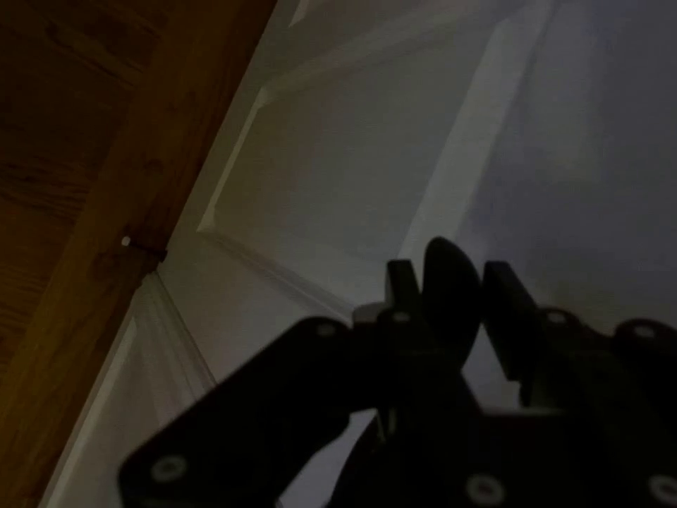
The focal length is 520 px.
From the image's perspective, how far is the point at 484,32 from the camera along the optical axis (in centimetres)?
32.7

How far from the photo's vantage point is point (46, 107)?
93.6 centimetres

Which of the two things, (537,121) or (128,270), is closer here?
(537,121)

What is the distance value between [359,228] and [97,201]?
30.90 inches

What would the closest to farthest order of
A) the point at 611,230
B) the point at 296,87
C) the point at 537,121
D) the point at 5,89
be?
the point at 611,230 < the point at 537,121 < the point at 296,87 < the point at 5,89

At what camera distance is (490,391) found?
8.13 inches

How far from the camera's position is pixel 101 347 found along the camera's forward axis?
1.039m

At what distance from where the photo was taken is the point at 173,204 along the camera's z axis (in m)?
1.053

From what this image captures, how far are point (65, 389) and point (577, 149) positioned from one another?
106.3 centimetres

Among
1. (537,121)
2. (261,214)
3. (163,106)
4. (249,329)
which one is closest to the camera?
(537,121)

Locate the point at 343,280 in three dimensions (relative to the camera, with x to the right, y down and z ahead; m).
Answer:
(0.004, 0.018, 0.355)

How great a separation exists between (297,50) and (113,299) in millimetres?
609

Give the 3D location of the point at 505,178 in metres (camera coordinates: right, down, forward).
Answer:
(0.084, -0.038, 0.257)

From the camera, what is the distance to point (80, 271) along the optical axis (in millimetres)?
1000

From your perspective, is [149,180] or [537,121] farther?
[149,180]

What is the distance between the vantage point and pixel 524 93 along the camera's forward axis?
27.1 cm

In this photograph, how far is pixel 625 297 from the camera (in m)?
0.180

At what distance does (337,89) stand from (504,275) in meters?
0.426

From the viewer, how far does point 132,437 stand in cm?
65.8

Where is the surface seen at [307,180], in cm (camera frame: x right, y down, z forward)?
(-3.0, -7.1, 50.0)

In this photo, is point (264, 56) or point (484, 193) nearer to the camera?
point (484, 193)

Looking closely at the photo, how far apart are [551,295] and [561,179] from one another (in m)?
0.055

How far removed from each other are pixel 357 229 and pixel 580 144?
0.173 metres
